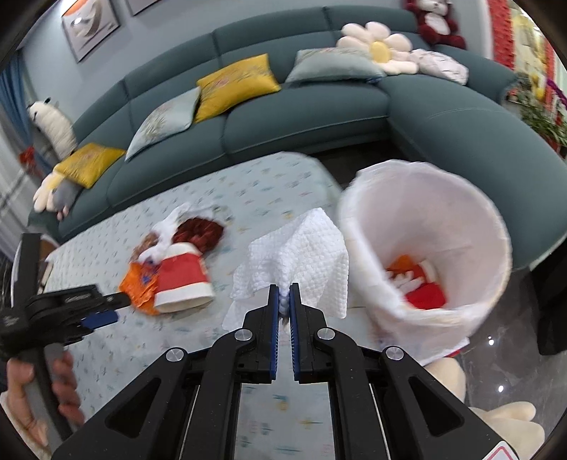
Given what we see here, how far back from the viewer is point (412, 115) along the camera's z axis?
595mm

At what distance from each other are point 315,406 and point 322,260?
15.6 cm

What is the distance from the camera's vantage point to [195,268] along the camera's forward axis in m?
0.28

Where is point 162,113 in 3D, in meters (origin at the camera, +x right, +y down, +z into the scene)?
(-0.611, -0.596, 0.882)

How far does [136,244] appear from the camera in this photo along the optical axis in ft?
1.29

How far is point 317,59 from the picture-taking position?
770 mm

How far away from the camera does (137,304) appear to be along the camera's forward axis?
0.872 feet

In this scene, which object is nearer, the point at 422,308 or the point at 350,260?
the point at 350,260

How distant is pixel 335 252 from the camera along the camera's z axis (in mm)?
134

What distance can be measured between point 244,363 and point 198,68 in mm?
1522

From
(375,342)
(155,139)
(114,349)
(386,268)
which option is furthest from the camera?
(155,139)

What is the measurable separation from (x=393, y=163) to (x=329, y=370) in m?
0.31

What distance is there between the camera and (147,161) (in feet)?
2.75

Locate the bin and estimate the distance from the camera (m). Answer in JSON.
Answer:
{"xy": [443, 212], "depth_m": 0.311}

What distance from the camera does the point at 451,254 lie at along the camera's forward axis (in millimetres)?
320

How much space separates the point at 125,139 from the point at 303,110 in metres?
1.25

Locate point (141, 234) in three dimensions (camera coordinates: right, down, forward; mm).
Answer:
(-307, 8, 409)

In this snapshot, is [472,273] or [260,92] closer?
[472,273]

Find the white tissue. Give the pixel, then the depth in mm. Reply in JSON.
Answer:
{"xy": [294, 254], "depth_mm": 134}
